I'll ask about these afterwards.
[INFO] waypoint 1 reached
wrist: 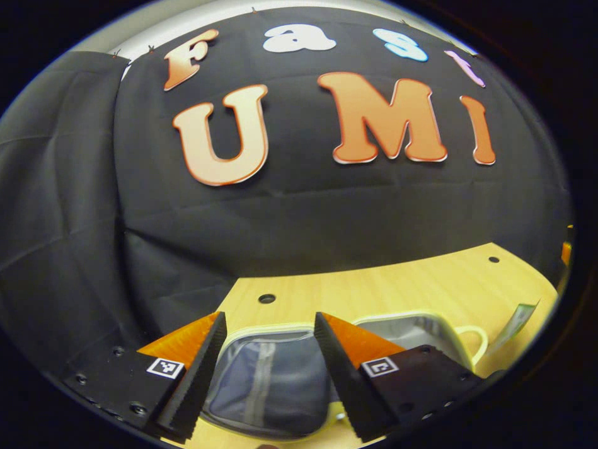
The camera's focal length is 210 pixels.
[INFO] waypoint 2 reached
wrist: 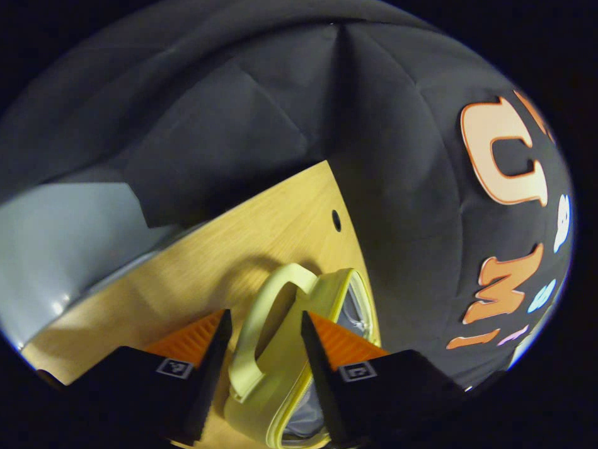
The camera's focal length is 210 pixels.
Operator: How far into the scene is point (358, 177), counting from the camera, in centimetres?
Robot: 55.1 cm.
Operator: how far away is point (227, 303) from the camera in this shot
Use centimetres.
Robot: 14.5 cm.
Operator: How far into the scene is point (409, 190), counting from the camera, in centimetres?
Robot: 49.2 cm.
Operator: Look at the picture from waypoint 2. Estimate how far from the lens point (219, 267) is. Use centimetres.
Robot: 14.7 cm.
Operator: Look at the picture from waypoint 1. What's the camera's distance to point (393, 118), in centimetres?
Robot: 47.7 cm.
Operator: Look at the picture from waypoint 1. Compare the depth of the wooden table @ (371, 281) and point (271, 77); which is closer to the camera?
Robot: Point (271, 77).
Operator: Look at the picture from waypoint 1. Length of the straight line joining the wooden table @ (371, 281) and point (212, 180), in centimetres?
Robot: 63.3 cm.
